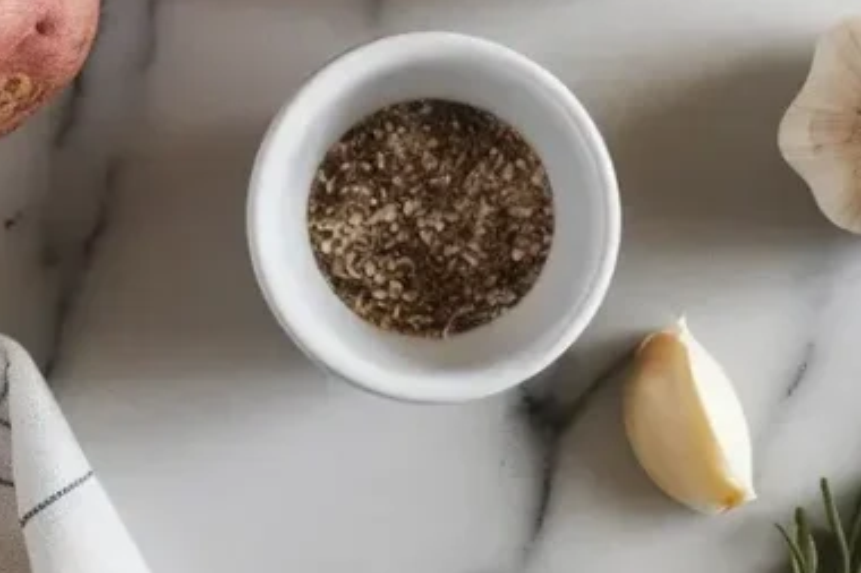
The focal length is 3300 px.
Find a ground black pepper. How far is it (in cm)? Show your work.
Pixel: (431, 218)
Edges: (311, 234), (553, 200)
Size in pixels = sqrt((553 - 311)^2 + (234 - 200)^2) = 244 px
Real size ≈ 4.3 cm
Distance = focal length * real size / size in pixels = 3300 * 4.3 / 244 = 58.2 cm
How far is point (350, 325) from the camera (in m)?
0.57
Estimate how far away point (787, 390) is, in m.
0.60
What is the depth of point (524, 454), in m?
0.60
